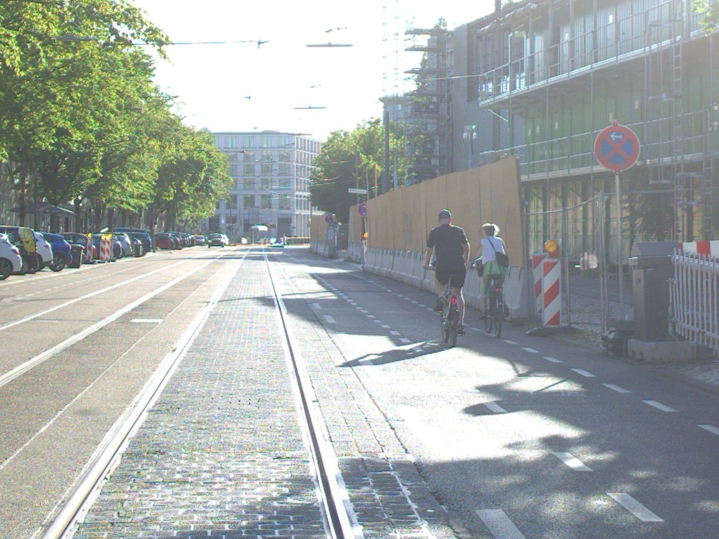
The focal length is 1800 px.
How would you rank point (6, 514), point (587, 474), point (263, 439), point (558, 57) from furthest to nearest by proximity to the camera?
point (558, 57)
point (263, 439)
point (587, 474)
point (6, 514)

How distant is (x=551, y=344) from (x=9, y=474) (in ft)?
50.0

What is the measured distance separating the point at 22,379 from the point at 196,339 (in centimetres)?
673

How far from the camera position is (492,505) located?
10.2m

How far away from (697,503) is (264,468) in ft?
9.24

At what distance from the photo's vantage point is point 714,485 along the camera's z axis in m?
11.2

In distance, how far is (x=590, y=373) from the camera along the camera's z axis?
1995 centimetres

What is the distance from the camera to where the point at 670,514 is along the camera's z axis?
32.8 ft

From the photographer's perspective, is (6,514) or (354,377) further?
(354,377)

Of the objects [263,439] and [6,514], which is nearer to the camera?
[6,514]

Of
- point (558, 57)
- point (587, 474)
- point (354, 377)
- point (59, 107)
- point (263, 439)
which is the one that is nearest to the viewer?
point (587, 474)

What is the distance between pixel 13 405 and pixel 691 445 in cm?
591

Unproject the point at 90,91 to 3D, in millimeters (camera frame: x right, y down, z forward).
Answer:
(-10038, -6593, 67355)

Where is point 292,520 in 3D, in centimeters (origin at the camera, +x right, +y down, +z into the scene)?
(-36, 134, 968)

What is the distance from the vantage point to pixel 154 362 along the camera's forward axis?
2095 centimetres

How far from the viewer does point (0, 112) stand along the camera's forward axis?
61.4m

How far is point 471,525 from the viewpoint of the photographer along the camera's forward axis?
9.48 metres

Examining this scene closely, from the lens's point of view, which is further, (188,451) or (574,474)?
(188,451)

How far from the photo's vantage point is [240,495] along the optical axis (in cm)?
1054

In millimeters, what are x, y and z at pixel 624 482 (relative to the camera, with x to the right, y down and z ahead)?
(1659, 1324, 11223)

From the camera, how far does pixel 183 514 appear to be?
992 cm

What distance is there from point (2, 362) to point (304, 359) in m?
3.51

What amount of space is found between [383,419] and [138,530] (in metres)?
5.59
